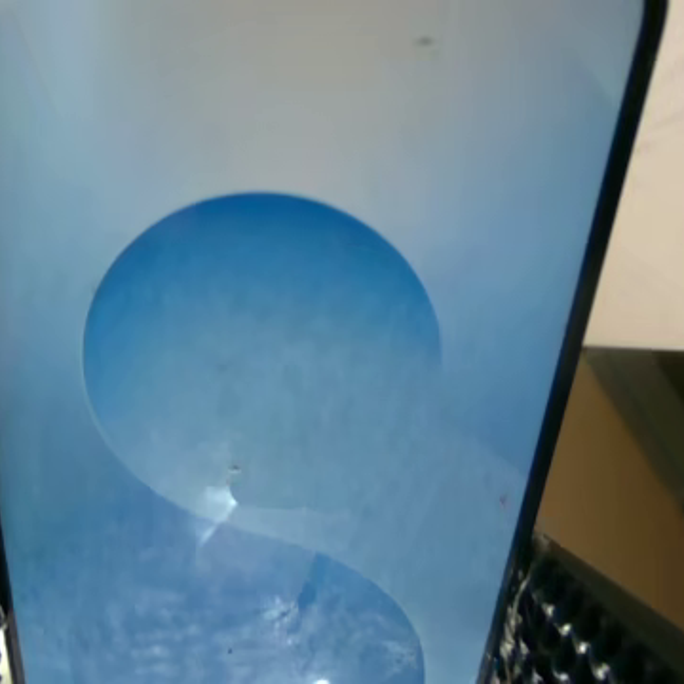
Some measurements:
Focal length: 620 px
The displacement from the fingertips to the phone @ (280,190) in the end-effector frame is 0.1 inches right, 2.2 inches up and 0.0 inches forward.
